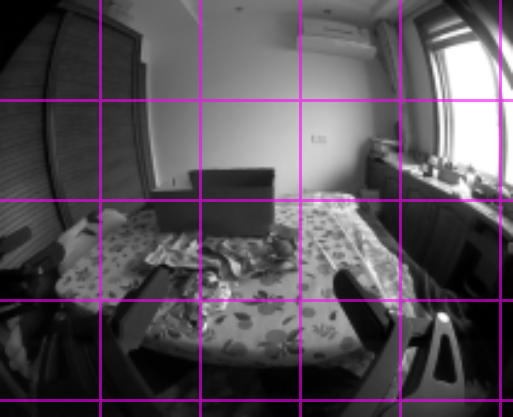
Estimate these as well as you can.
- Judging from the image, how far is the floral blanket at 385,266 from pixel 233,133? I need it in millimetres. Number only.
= 1882
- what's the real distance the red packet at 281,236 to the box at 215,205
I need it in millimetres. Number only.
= 162
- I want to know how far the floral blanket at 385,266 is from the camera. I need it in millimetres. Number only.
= 660
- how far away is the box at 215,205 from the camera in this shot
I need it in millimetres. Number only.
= 444
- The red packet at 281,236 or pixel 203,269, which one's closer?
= pixel 203,269
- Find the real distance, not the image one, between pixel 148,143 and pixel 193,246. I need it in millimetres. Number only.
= 2163
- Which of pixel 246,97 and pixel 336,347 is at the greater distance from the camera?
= pixel 246,97
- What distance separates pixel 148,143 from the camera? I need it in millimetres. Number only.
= 2039
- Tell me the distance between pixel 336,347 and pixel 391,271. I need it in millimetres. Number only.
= 634
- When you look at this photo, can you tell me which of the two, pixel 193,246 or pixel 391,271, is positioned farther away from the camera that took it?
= pixel 391,271
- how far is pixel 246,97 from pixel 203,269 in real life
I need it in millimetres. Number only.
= 2003
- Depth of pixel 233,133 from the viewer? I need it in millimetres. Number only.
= 2009
